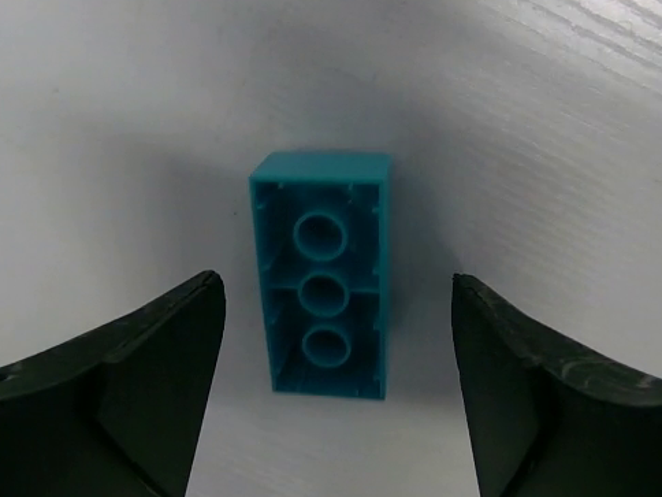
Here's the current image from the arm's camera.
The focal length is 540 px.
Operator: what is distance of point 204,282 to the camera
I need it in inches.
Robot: The camera is 5 inches from point 204,282.
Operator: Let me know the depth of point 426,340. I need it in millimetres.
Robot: Roughly 162 millimetres from the viewpoint.
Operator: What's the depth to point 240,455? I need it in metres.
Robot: Point 240,455 sits about 0.20 metres away.
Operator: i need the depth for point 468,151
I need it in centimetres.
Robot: It's roughly 13 centimetres from the lens.
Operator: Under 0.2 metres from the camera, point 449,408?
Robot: yep
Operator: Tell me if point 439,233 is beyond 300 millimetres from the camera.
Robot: nope
